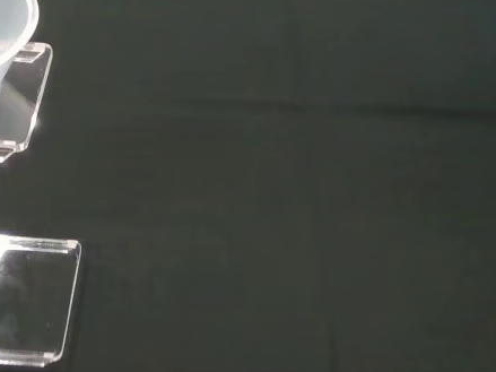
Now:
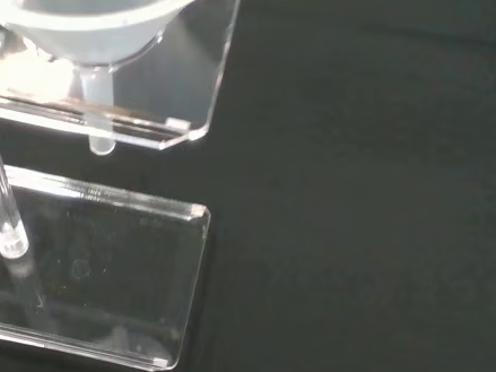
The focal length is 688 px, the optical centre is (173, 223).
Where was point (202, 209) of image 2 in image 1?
[75, 243]
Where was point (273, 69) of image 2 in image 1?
[125, 138]
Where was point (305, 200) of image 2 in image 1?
[155, 229]
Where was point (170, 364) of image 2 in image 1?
[56, 355]
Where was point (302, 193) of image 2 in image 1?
[152, 224]
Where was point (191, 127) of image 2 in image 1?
[17, 143]
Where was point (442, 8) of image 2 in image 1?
[249, 84]
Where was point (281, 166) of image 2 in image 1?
[135, 206]
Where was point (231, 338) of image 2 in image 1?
[103, 333]
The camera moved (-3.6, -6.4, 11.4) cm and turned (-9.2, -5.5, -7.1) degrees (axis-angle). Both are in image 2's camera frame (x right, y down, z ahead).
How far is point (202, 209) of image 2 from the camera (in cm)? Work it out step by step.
Match in image 1: (75, 243)
Lens distortion: small
Without the rotation = (75, 243) rotated by (9.2, 5.5, 7.1) degrees = (146, 124)
Disparity in y = 124 - 209 = -85 px
Pixels from centre = 124 - 223 = -99 px
Depth = (focal length · move down - pixels from centre · move ahead) / disparity = (688 · (-6.4) - (-99) · 11.4) / (-85) = (-4403.2 - (-1128.6)) / (-85) = -3274.6 / (-85) = 38.5 cm
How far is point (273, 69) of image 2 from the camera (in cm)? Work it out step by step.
Match in image 1: (125, 138)
Lens distortion: small
Without the rotation = (125, 138) rotated by (9.2, 5.5, 7.1) degrees = (209, 22)
Disparity in x = 209 - 273 = -64 px
Pixels from centre = 209 - 173 = 36 px
Depth = (focal length · move right - pixels from centre · move ahead) / disparity = (688 · (-3.6) - 36 · 11.4) / (-64) = (-2476.8 - 410.4) / (-64) = -2887.2 / (-64) = 45.1 cm
